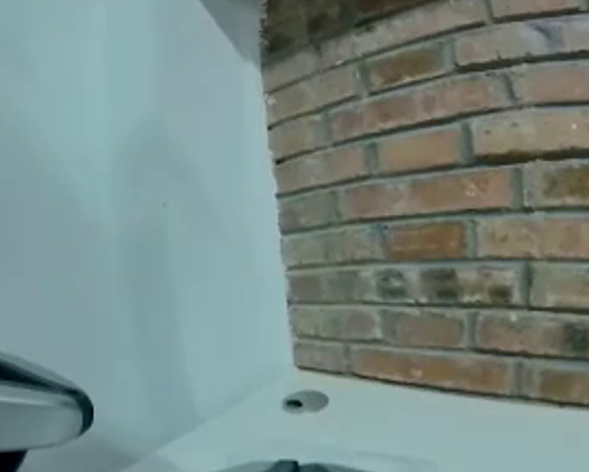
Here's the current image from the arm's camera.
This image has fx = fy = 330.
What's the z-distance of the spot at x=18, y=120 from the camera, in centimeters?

30.3 centimeters.

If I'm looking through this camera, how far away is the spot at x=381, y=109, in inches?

17.6 inches.

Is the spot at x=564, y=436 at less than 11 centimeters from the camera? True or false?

False.

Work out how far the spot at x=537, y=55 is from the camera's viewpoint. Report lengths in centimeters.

32.9 centimeters.

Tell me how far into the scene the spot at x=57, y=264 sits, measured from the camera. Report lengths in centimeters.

31.0 centimeters.

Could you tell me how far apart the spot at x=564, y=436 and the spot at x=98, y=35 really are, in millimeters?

731 millimeters.

